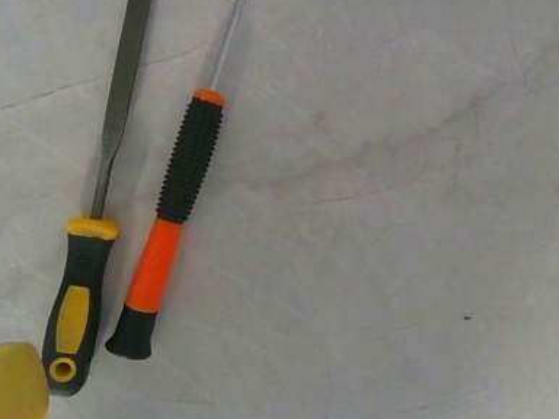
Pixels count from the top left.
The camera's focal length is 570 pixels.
the orange-and-black knurled screwdriver near (195,143) horizontal side vs hand = Left
TCP to the orange-and-black knurled screwdriver near (195,143) along tool axis = 11 centimetres
